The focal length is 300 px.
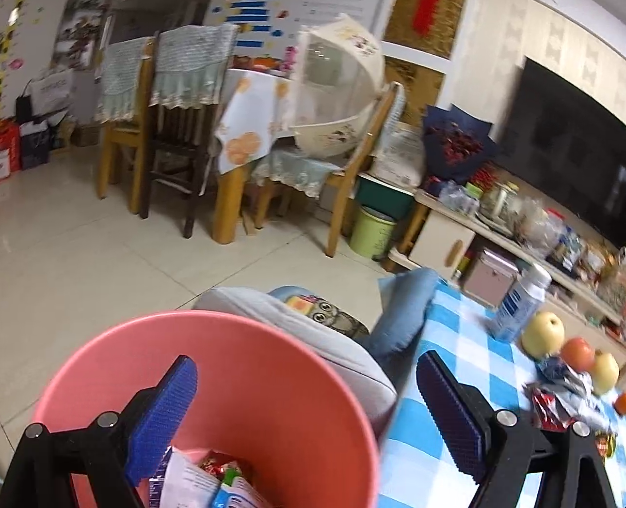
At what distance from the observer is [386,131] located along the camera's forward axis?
4.118ft

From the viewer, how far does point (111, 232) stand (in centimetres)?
115.6

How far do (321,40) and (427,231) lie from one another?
38.55 inches

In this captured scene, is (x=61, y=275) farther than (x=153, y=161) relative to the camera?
No

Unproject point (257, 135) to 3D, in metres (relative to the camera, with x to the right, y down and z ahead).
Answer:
(-0.217, -0.478, 1.111)

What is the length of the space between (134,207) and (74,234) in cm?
36.2

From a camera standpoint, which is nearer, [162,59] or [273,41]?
[162,59]

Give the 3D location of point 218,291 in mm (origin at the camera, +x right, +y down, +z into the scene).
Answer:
(-106, 42, 323)

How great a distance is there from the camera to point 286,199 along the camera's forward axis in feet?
5.851

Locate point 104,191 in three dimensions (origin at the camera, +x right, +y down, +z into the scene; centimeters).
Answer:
(-122.8, -39.9, 142.3)

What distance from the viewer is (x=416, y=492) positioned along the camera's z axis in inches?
6.59

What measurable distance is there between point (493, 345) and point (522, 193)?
1.371 meters

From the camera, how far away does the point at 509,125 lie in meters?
1.236

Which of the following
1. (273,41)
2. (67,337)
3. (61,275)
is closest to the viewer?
(67,337)

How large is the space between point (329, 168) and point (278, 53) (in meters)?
1.146

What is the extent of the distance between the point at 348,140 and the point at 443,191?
0.494m

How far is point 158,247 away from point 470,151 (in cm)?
150.5

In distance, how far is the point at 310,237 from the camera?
1642 millimetres

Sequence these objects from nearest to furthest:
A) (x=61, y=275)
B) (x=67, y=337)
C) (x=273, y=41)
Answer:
(x=67, y=337) < (x=61, y=275) < (x=273, y=41)

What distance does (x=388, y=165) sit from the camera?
58.65 inches

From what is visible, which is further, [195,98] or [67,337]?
[195,98]

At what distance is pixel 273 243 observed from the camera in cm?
146.6

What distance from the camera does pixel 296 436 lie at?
0.205 meters
